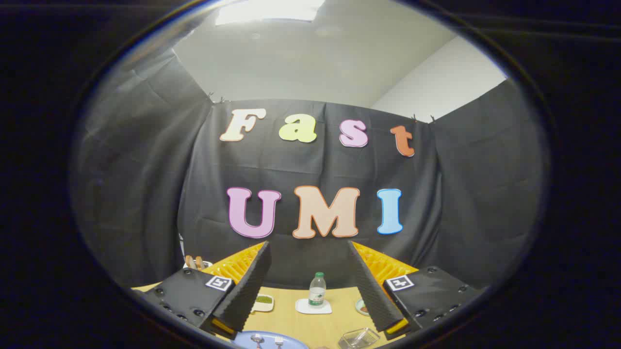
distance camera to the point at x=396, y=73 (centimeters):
151
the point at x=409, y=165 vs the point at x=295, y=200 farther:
point at x=409, y=165
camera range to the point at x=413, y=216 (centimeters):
78
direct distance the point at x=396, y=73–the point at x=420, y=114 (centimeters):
95
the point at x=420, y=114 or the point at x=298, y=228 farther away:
point at x=420, y=114
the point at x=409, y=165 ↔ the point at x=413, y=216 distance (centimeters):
38
